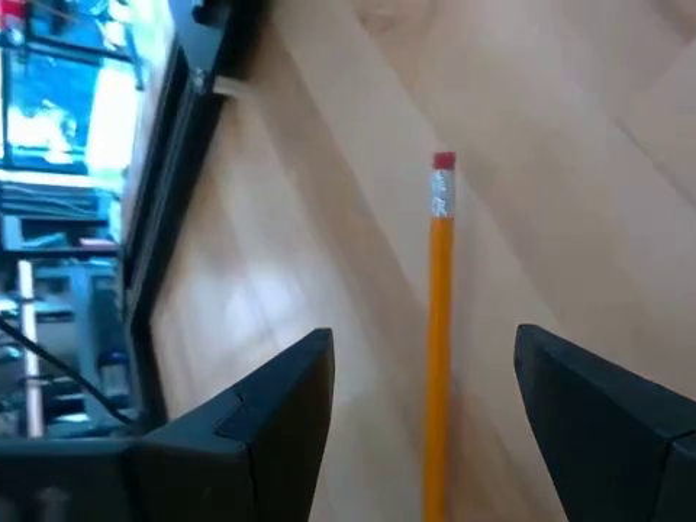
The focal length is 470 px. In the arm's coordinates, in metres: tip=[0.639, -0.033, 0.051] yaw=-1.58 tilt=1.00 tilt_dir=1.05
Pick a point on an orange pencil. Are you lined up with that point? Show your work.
Orange pencil: at (442, 161)
Spot straight below the gripper: (528, 338)
Gap right in the image ~ -0.026 m
Gap up in the image ~ 0.056 m
Image right, in the arm's axes = (cos(yaw), sin(yaw)) = (cos(-1.58), sin(-1.58)) = (-0.009, -1.000)
Image up, in the arm's axes = (-sin(yaw), cos(yaw)) = (1.000, -0.009)
Move = gap right * image right + gap up * image up = -0.026 * (-0.009, -1.000) + 0.056 * (1.000, -0.009) = (0.056, 0.025) m
New position = tip + move = (0.639, -0.033) + (0.056, 0.025) = (0.695, -0.008) m
Distance to move = sqrt(0.056**2 + 0.025**2) = 0.061 m
Lined up (within 0.02 m)? 0.061 >= 0.02, so no
